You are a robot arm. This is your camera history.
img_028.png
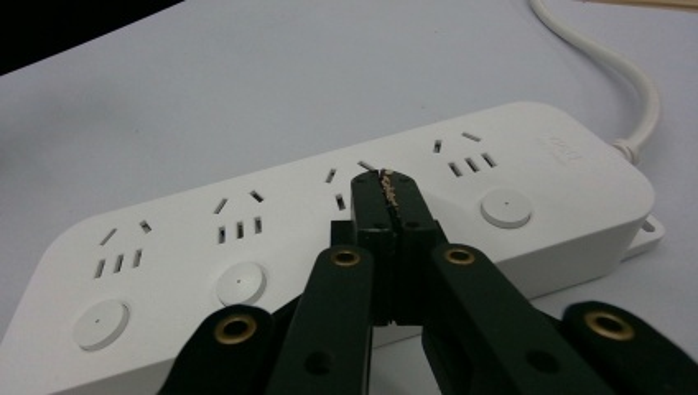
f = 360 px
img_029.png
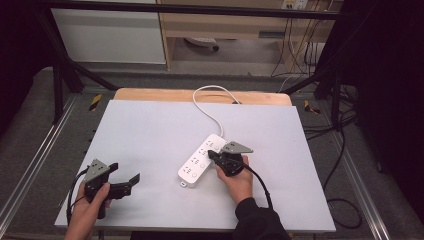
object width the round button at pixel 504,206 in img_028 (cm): 1.4
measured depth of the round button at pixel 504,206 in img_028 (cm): 10.9
